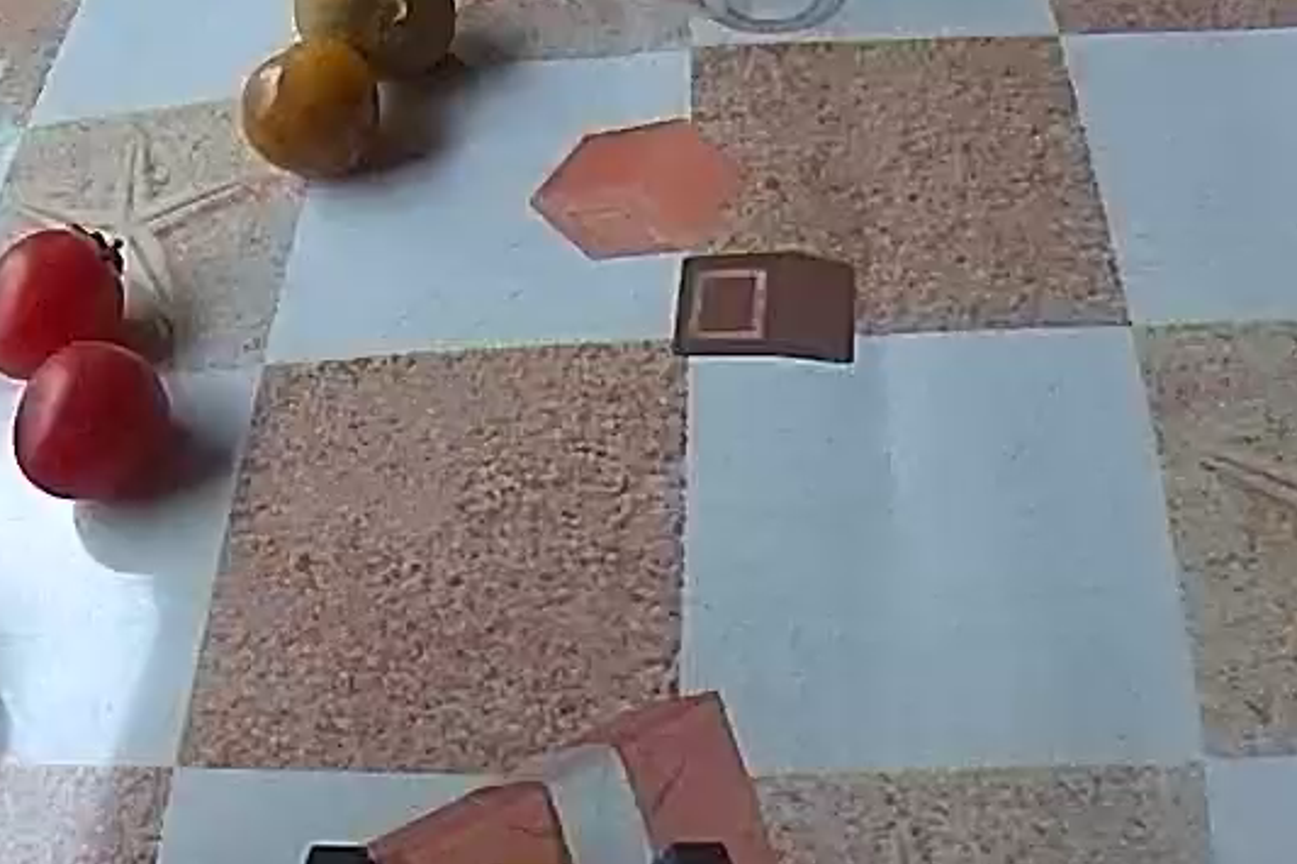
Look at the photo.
If the wrist camera were rolled a half turn about its viewing axis before the shot, which side of the brown fruit @ (305,93) would the red fruit @ (88,424) appear on, left or right? right
Suppose the camera faces due south. Is the red fruit @ (88,424) on the east or west side of the brown fruit @ (305,93)? east
